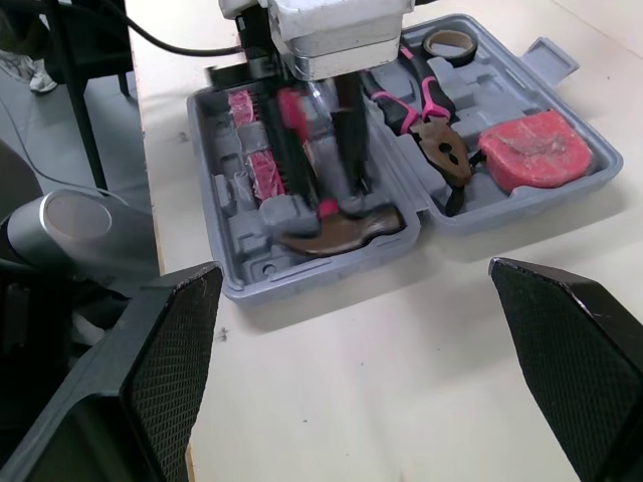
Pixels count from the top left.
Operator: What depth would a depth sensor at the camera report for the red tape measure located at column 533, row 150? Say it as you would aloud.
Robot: two hundred forty-one millimetres
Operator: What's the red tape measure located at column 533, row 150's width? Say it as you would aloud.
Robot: sixty millimetres
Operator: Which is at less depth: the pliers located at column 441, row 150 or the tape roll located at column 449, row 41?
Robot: the pliers
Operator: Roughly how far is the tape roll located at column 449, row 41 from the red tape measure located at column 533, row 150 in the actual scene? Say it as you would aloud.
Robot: one hundred fifty millimetres
